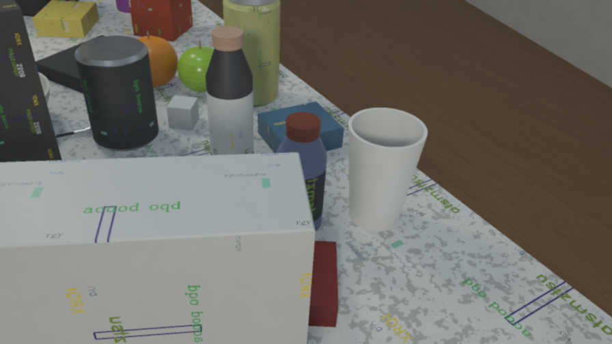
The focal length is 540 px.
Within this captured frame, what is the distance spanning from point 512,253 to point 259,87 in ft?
1.18

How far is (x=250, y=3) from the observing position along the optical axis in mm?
617

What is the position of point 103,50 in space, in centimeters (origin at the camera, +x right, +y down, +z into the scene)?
(-21.2, -12.7, 56.1)

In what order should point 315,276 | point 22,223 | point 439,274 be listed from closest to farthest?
point 22,223
point 315,276
point 439,274

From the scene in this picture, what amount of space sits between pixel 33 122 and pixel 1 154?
37 millimetres

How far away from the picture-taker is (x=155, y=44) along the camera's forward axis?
696 millimetres

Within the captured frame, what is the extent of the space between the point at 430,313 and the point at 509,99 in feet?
7.58

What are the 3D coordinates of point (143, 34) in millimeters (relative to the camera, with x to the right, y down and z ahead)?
(-262, -222, 864)

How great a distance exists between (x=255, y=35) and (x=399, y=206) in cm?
27.8

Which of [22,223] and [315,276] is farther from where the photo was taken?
[315,276]

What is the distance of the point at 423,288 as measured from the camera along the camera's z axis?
462 millimetres

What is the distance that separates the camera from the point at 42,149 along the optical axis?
45.9cm

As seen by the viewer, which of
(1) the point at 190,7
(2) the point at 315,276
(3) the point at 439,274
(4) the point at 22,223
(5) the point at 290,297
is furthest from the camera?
(1) the point at 190,7

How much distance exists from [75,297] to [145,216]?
0.146ft

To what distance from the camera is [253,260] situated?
21.8 cm

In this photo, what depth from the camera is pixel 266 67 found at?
26.25 inches

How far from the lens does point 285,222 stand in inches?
8.45

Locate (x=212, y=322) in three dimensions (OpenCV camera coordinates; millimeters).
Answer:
(-42, 67, 237)

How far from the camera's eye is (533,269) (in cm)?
48.5

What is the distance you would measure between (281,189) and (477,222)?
355 mm

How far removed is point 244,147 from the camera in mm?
570

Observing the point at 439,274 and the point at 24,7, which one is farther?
the point at 24,7

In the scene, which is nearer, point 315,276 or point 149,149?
point 315,276
